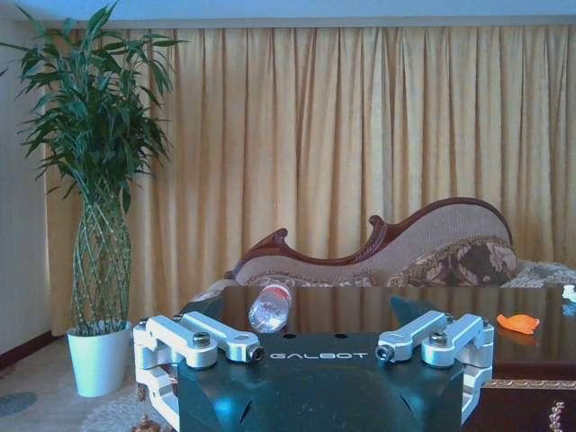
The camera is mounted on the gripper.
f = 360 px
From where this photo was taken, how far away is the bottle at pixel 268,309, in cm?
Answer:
Around 58.5 centimeters
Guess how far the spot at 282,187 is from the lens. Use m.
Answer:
Around 2.631 meters
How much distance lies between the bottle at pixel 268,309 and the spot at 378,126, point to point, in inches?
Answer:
Around 89.5 inches
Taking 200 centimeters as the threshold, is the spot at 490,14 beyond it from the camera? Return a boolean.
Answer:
True
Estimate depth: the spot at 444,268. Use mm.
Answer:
Around 1830 millimeters
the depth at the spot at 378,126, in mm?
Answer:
Around 2585 millimeters
